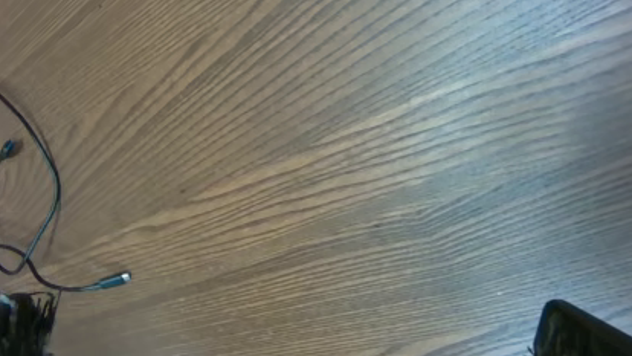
- depth from camera for pixel (519, 223)
(Unit: m)
= 0.325
- Along the viewing direction, how far away is pixel (229, 61) (m)?
= 0.397
- From the camera, how far is pixel (115, 92) (m)?
= 0.463
- From the camera, how far is pixel (562, 341) (m)?
= 0.090
- Guess how far pixel (507, 199) is from the lens. (Unit: m)
= 0.325
- What is the depth value of pixel (585, 95) (m)?
= 0.292
- Distance, pixel (562, 341) to pixel (591, 297) (m)?
= 0.262
